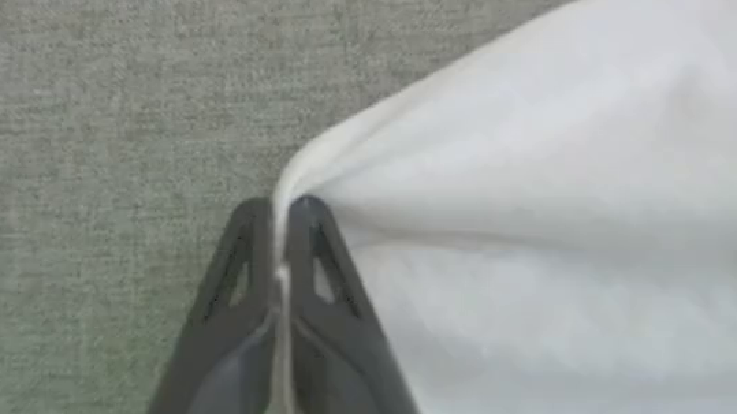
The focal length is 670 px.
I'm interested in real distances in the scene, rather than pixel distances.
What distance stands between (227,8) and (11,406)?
8.1 cm

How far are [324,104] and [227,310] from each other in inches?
1.95

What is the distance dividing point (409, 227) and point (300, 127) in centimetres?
2.6

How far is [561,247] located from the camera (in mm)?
115

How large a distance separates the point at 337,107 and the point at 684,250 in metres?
0.061

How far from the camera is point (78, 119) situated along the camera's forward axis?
0.382 feet

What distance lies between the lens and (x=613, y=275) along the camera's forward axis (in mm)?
116

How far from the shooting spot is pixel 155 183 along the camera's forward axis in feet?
0.377

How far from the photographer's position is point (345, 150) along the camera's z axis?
112mm

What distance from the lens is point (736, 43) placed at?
0.413 feet

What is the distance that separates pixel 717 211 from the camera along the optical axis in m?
0.116

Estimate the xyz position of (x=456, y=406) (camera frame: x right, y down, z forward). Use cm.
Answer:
(1.3, 3.1, 11.1)

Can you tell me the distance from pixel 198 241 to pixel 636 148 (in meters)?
0.075

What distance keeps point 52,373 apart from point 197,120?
0.166ft

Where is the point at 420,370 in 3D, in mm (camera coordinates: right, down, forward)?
(8, 26, 110)

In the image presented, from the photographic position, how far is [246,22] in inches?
4.84

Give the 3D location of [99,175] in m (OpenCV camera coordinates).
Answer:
(-0.048, -0.006, 0.115)

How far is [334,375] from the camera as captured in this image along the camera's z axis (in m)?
0.076
